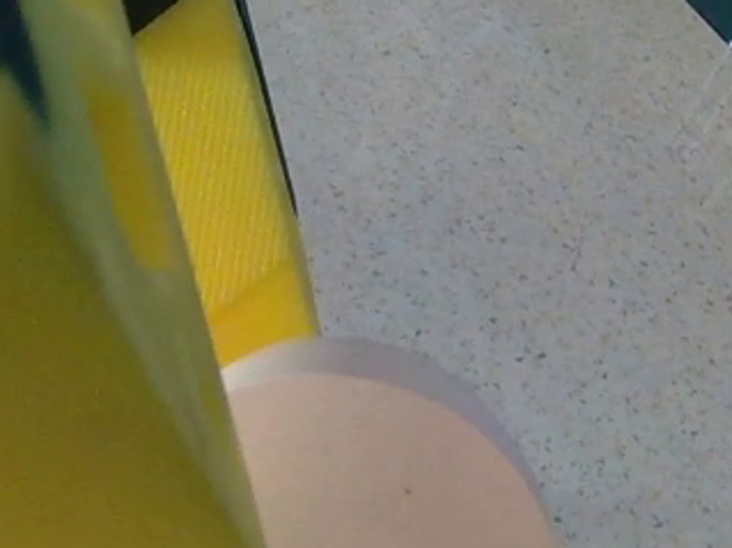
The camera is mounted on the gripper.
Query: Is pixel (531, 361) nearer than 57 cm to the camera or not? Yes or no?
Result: yes
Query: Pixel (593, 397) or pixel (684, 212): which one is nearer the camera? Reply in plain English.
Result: It looks like pixel (593, 397) is nearer.
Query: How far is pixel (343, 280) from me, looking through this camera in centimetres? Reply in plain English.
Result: 41.0 cm or so.
